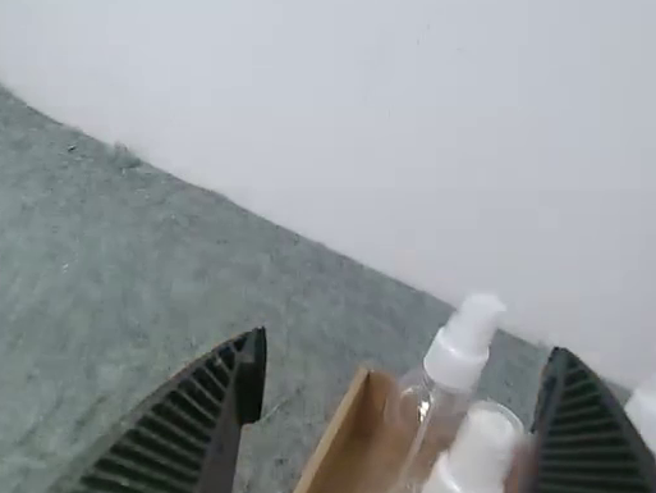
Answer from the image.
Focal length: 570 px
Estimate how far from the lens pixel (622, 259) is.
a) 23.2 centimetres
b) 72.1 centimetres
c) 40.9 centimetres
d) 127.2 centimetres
c)
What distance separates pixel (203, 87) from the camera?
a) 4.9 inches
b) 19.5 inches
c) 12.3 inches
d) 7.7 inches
b)
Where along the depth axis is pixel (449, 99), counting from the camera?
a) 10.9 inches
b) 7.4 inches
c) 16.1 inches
c)
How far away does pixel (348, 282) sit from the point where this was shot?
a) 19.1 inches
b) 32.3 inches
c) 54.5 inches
a)
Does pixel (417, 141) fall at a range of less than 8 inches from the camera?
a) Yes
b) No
b)
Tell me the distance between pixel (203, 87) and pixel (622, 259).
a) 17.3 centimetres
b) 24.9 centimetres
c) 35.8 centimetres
c)
